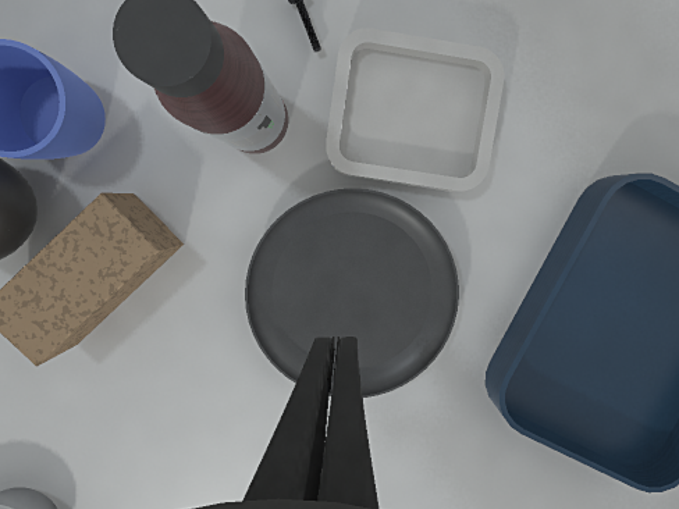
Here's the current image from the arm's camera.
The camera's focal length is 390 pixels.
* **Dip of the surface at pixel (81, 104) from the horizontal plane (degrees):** 85 deg
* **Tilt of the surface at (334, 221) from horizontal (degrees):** 1 deg
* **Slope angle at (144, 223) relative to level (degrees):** 90 deg
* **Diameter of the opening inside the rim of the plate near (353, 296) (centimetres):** 12.9 cm
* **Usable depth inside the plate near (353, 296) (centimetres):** 1.1 cm
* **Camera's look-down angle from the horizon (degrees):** 82 deg
